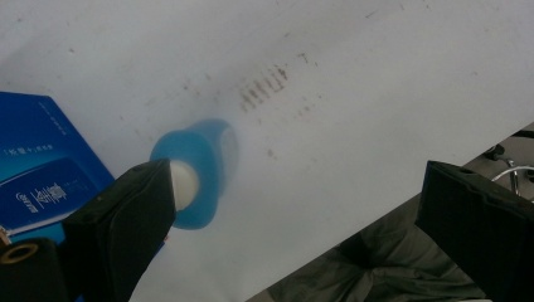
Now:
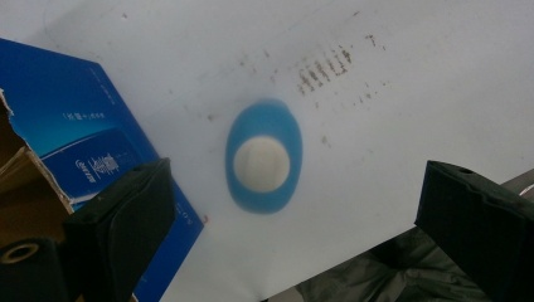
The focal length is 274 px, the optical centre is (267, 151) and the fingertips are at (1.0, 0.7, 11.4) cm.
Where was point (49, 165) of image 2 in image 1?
out of view
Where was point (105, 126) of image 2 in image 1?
[53, 157]
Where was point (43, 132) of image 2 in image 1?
out of view
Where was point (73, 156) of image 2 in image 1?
[13, 190]
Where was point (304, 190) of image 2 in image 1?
[256, 201]
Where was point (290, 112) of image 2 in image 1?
[235, 129]
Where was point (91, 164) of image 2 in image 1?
[34, 195]
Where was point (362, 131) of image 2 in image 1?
[304, 142]
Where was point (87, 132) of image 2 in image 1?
[31, 165]
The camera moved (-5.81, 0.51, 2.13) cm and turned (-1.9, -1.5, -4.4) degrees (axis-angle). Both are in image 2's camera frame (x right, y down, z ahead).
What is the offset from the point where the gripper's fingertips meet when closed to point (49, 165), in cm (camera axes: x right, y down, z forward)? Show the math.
Match in image 1: out of view, so can't triangulate
Depth by eye ≈ 19.5 cm
Right of the camera = (x - centre x) * depth / focal length = (49 - 267) * 19.5 / 274 = -15.5 cm
Down from the camera = (y - centre y) * depth / focal length = (165 - 151) * 19.5 / 274 = 1.0 cm
Offset = (right, down, depth) - fingertips = (-15.5, 1.0, 19.5) - (1.0, 0.7, 11.4) = (-16.5, 0.3, 8.1) cm
If I closed now, would that point be between the fingertips? no
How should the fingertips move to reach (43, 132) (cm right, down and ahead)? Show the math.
Match in image 1: out of view, so can't triangulate
Depth by eye ≈ 20.4 cm
Right of the camera = (x - centre x) * depth / focal length = (43 - 267) * 20.4 / 274 = -16.7 cm
Down from the camera = (y - centre y) * depth / focal length = (132 - 151) * 20.4 / 274 = -1.4 cm
Offset = (right, down, depth) - fingertips = (-16.7, -1.4, 20.4) - (1.0, 0.7, 11.4) = (-17.7, -2.1, 9.0) cm
If I closed now, would that point be between the fingertips? no
